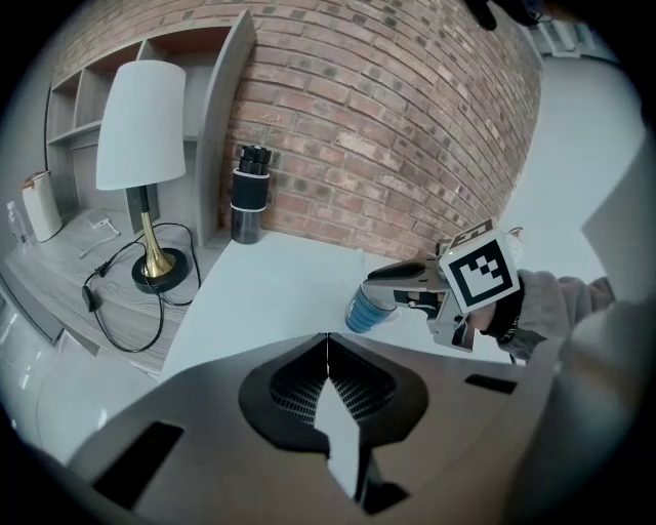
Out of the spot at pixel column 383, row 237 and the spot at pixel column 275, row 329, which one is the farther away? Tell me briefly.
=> The spot at pixel column 383, row 237, I'd say.
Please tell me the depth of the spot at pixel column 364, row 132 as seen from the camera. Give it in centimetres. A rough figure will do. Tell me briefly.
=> Around 36 centimetres.
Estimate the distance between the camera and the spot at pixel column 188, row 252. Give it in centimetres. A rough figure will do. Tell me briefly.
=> Looks like 31 centimetres.
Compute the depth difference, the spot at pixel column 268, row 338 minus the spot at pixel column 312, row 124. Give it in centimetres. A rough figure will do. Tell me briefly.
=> Around -10 centimetres, I think.
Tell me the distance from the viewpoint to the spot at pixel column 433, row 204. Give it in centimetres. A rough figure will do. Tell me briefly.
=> Roughly 53 centimetres.
